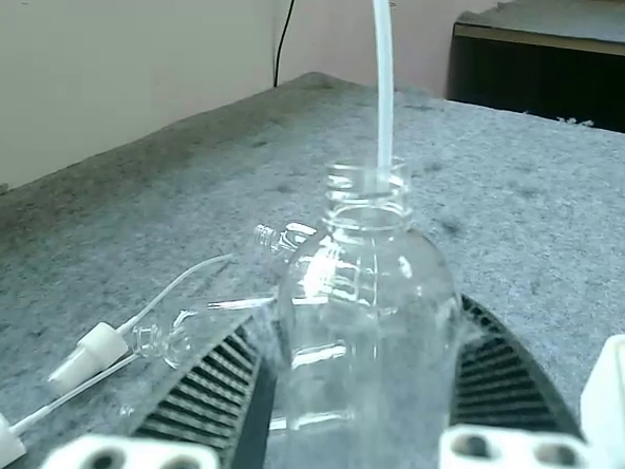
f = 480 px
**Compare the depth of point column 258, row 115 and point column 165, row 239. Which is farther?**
Point column 258, row 115.

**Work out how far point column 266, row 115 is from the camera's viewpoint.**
60.4 cm.

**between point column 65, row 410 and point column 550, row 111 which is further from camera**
Point column 550, row 111.

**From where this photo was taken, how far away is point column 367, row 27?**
84.0 cm.

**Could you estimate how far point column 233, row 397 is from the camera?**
9.5 cm.

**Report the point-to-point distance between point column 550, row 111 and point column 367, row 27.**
78.9 cm.

